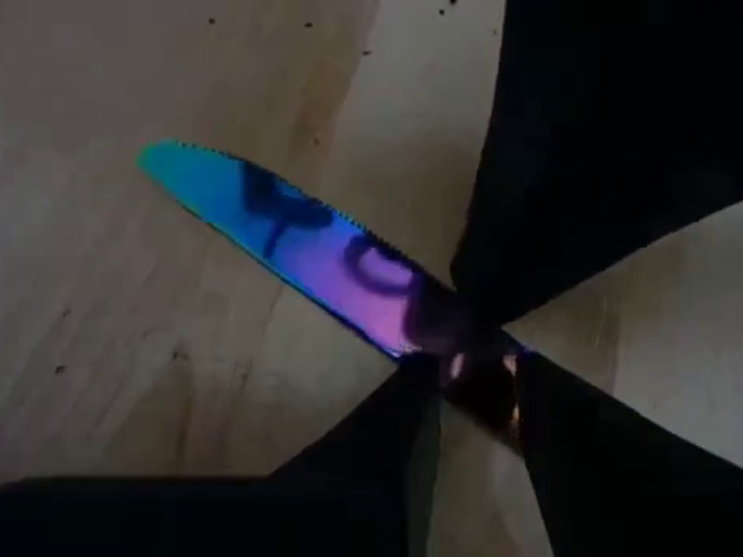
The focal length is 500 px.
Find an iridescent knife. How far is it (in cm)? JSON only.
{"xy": [328, 257], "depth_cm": 10.1}
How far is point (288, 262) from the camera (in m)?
0.098
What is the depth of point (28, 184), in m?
0.087
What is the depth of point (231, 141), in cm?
10.3
